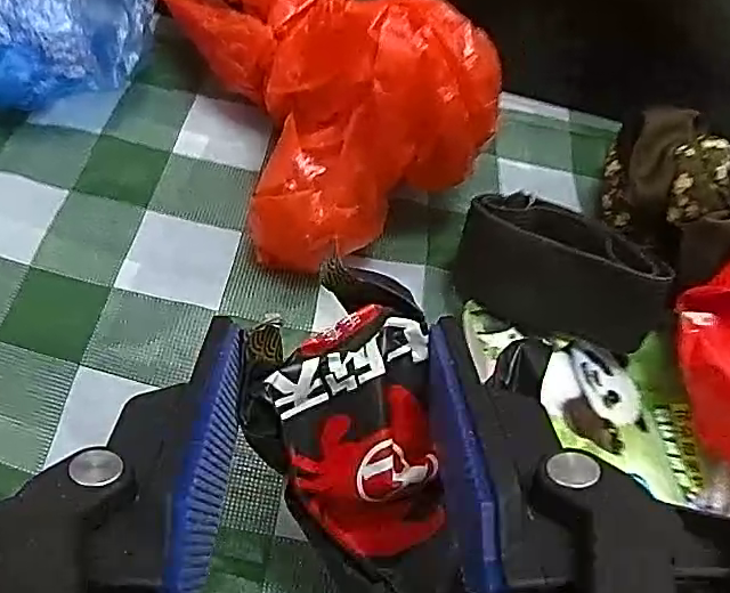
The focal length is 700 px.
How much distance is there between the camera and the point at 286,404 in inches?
4.77

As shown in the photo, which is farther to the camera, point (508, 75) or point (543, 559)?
point (508, 75)

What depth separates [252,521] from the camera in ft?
0.531

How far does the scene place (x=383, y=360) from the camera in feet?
0.390

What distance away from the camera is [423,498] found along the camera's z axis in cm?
12.1

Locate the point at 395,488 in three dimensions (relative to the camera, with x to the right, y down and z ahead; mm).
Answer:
(5, 33, 117)

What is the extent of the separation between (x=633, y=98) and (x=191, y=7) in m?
0.183

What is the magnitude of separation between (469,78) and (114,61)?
0.120m

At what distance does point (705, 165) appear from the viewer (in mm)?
196

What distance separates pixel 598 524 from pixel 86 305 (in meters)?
0.155

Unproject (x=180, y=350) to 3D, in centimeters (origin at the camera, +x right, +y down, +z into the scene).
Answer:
(-4.9, 1.6, 18.6)

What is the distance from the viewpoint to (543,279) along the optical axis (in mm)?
188

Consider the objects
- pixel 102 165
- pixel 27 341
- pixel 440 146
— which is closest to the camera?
pixel 27 341

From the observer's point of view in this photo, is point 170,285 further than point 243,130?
No

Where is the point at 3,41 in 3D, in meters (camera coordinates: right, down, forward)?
(-0.121, -0.081, 0.201)

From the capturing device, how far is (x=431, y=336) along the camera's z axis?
120 mm

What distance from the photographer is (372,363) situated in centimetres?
11.9

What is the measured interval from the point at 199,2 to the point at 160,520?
207 millimetres

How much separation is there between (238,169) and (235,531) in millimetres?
122

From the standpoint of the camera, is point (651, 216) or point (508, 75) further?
point (508, 75)

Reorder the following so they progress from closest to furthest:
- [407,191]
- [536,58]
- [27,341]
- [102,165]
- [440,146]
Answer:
[27,341]
[440,146]
[102,165]
[407,191]
[536,58]

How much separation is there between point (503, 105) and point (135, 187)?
0.495 ft

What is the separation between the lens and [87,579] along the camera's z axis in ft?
0.218
